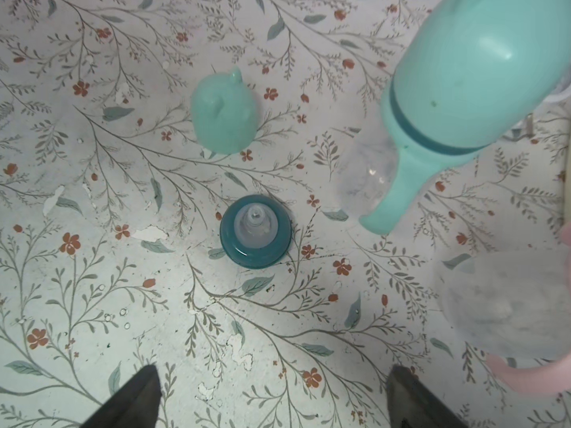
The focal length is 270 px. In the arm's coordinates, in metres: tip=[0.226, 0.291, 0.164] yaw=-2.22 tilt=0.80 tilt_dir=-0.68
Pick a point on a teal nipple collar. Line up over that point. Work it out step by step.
Teal nipple collar: pixel (254, 230)
Going straight down, the gripper lands at: (269, 353)
Offset right in the image ≈ -0.016 m
Offset up in the image ≈ 0.094 m
Image right, in the arm's axes = (cos(yaw), sin(yaw)) = (cos(-2.22), sin(-2.22)) = (-0.605, -0.797)
Image up, in the arm's axes = (-sin(yaw), cos(yaw)) = (0.797, -0.605)
Move = offset right × image right + offset up × image up = -0.016 × (-0.605, -0.797) + 0.094 × (0.797, -0.605) = (0.085, -0.044) m
Target = tip + move = (0.226, 0.291) + (0.085, -0.044) = (0.311, 0.247) m
Length of the move = √(0.085² + (-0.044)²) = 0.096 m
Lined up before moving (within 0.02 m)? 0.096 ≥ 0.02, so no
